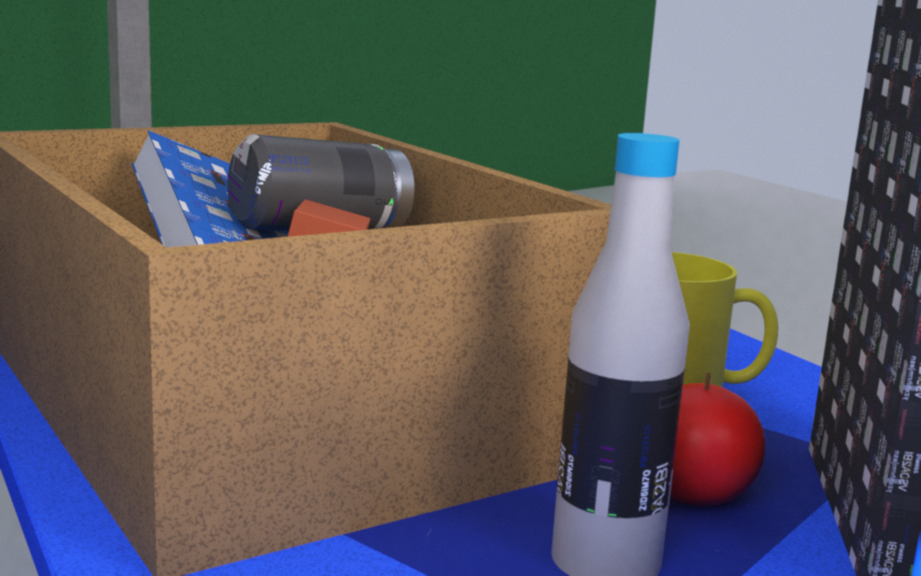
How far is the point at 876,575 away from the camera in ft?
1.84

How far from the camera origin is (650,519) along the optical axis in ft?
1.84

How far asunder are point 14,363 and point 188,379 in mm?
341

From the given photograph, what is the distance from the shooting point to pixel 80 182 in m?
0.86

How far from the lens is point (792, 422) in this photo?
80.2cm

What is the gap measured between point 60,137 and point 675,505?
538 mm

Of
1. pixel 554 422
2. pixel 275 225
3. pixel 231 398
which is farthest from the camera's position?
pixel 275 225

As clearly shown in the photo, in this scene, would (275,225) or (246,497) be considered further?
(275,225)

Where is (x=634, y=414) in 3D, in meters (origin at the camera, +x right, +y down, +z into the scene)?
(0.087, 0.063, 0.541)

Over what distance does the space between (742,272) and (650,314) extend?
394.9 centimetres

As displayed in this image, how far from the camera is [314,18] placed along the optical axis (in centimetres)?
450.9

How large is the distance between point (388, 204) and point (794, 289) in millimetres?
3606

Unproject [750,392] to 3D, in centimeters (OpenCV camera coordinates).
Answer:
(22.8, 8.3, 85.7)

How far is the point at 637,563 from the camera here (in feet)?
1.86

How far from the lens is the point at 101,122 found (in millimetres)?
3999

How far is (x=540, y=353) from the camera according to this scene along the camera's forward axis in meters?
0.65

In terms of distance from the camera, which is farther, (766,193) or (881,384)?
(766,193)

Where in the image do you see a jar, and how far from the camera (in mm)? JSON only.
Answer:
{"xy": [319, 178], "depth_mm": 738}
